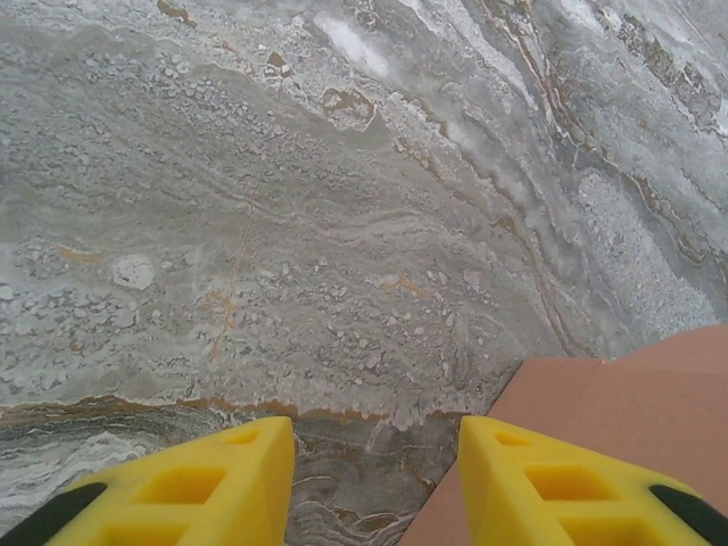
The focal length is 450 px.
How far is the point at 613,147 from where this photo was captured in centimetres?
24.9

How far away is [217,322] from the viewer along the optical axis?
13.6 cm

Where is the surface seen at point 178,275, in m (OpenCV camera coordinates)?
(-0.057, 0.001, 0.131)

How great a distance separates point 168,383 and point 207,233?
4.6 cm

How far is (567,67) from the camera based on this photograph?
0.235m

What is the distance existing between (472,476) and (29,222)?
124mm

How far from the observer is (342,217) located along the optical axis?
16.1cm

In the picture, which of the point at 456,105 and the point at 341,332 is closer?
the point at 341,332

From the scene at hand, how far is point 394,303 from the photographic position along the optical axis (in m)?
0.168

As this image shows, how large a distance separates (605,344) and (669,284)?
0.243ft

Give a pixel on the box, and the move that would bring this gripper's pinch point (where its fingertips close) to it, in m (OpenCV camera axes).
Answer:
(648, 393), offset (0.080, 0.000, 0.035)

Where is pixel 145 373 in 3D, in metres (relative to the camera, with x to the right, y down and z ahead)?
(-0.063, 0.028, 0.125)

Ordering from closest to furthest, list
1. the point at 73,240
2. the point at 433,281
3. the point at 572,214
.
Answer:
the point at 73,240, the point at 433,281, the point at 572,214

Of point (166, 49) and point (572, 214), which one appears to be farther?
point (572, 214)

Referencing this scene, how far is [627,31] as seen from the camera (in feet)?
0.882

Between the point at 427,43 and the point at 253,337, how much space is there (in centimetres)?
14.1

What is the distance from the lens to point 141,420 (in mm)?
123

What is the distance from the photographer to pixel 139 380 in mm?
124
